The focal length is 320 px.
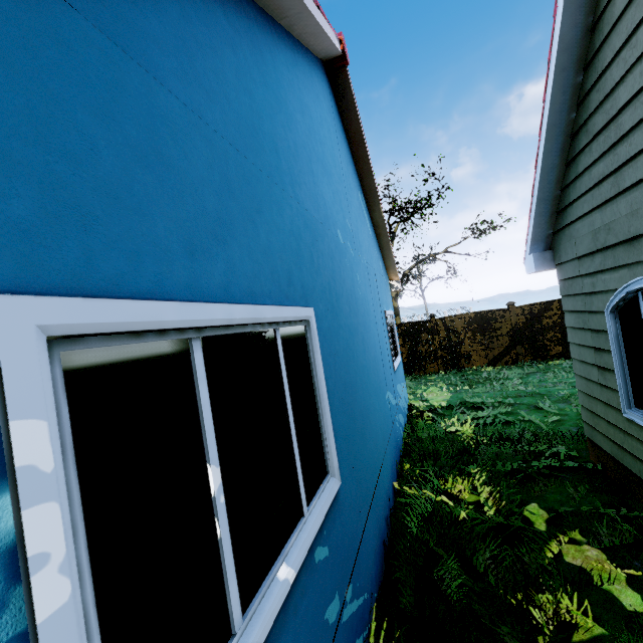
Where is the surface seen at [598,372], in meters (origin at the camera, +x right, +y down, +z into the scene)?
(3.78, 0.69, 4.39)

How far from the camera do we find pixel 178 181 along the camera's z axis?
4.27 ft

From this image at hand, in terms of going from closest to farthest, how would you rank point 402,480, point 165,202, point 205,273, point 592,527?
1. point 165,202
2. point 205,273
3. point 592,527
4. point 402,480

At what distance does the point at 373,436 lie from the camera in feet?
13.4

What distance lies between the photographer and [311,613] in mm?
1800

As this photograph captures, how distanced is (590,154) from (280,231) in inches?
158

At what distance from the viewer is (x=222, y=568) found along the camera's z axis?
1229mm

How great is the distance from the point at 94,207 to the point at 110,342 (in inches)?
15.5

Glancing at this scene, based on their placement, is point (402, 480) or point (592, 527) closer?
point (592, 527)

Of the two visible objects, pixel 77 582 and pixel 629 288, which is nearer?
pixel 77 582

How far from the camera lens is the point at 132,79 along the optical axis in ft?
3.77

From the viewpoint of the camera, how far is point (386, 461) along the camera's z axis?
4.66m

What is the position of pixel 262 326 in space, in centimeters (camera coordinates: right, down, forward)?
(-33, 3, 179)

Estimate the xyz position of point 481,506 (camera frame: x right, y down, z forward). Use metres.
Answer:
(2.23, 2.58, 4.48)

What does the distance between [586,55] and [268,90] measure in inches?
146

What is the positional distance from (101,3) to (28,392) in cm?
128

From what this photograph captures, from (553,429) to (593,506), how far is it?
2896 mm

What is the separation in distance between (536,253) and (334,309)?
4.09m

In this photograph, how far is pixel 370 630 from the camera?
274 cm

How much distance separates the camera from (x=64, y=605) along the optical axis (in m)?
0.69

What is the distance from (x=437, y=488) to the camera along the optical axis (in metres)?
4.88

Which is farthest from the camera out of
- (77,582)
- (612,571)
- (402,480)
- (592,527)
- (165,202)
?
(402,480)
